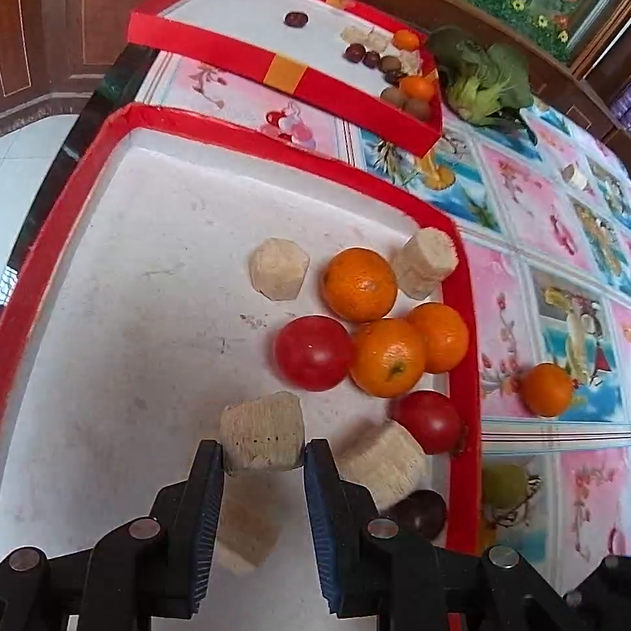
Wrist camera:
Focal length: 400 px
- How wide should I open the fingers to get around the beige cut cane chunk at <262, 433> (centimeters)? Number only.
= 2.4
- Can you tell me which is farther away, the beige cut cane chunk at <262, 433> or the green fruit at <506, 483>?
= green fruit
